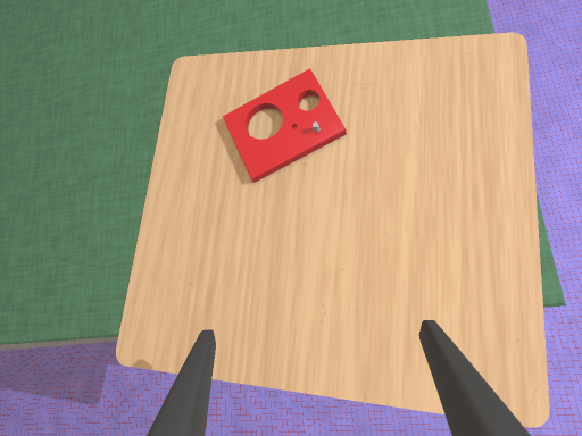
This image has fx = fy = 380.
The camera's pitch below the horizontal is 70 deg.
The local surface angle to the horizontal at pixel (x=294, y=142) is 0 deg.
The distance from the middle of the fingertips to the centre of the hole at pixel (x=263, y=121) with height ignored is 7 in.
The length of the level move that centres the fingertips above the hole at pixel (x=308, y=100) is 7 in.
